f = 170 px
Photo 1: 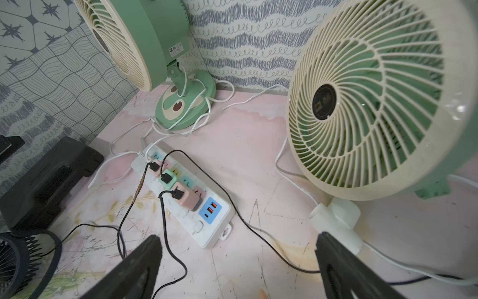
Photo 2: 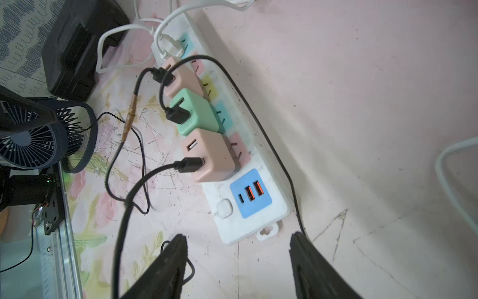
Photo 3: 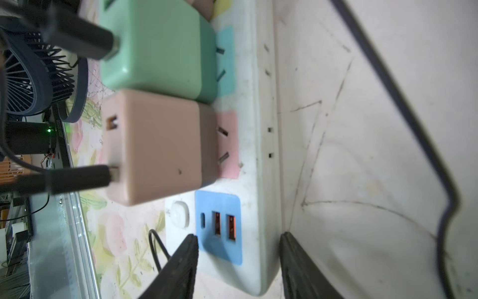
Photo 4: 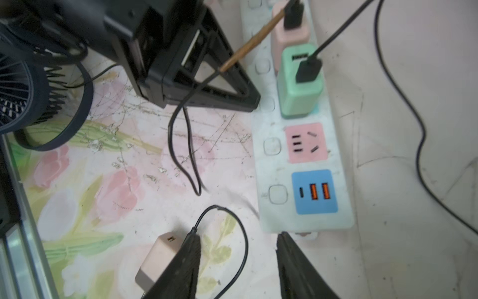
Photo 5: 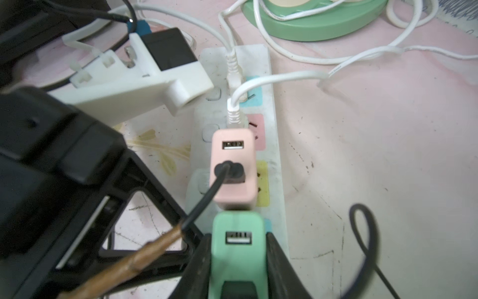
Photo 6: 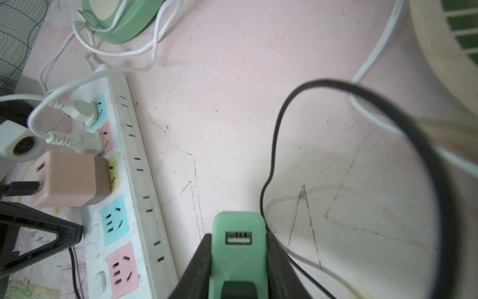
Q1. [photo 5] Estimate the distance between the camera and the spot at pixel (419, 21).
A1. Around 214mm.

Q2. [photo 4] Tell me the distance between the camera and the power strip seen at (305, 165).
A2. 153mm or so.

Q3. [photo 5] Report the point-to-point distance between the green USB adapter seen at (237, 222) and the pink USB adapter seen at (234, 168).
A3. I get 25mm.

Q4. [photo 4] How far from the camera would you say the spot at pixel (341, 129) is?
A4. 182mm or so.

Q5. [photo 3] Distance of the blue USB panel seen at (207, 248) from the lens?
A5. That's 95mm.

